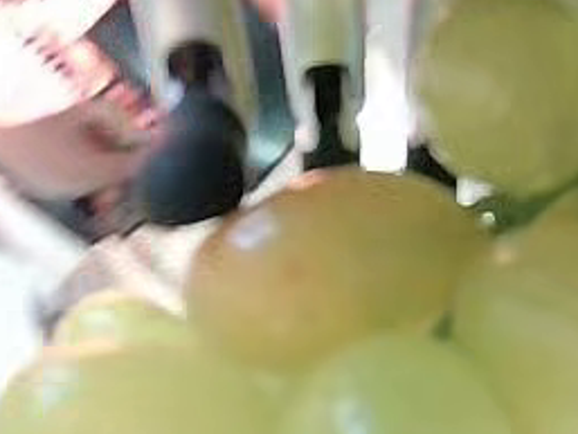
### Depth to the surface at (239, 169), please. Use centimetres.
11.7

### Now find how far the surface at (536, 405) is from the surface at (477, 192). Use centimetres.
4.4

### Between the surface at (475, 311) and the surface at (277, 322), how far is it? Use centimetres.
2.4

